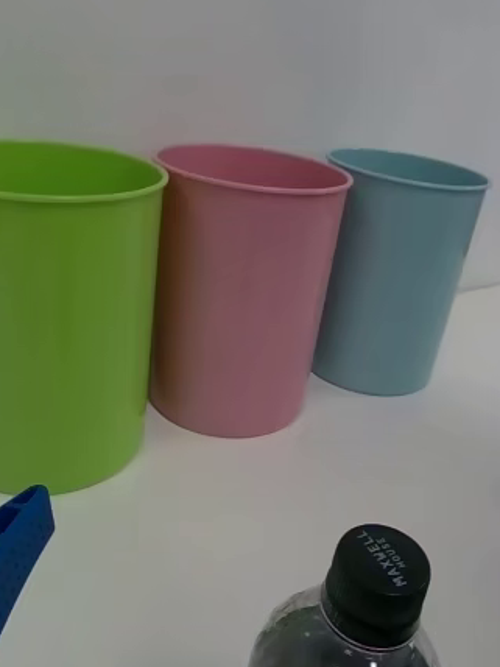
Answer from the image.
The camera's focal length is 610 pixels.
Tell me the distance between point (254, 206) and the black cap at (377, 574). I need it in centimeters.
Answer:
about 31.0 centimeters
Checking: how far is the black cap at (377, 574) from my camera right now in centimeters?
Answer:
about 17.9 centimeters
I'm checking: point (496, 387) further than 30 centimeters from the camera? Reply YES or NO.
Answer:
YES
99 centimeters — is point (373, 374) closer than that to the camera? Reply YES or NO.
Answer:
YES
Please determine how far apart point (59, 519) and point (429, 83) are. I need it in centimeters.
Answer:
about 59.5 centimeters
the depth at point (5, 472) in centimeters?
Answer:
about 44.4 centimeters
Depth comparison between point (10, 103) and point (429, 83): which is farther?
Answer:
point (429, 83)
